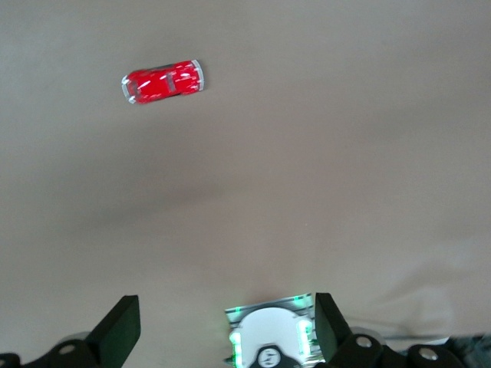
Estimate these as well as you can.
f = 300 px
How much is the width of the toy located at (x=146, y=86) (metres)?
I'd say 0.043 m.
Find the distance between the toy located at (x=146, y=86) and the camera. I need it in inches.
Approximately 16.9 in.
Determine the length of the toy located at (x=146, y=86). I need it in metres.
It measures roughly 0.127 m.
